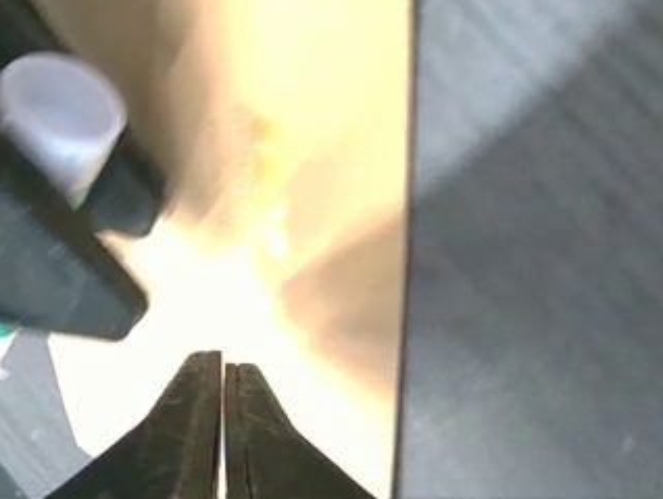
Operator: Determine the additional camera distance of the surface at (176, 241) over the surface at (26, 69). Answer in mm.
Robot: approx. 45 mm
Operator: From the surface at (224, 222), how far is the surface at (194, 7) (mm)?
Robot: approx. 41 mm
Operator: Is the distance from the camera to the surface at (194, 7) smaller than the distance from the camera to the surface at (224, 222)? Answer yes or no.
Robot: yes
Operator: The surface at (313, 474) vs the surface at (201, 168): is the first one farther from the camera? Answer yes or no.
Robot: no
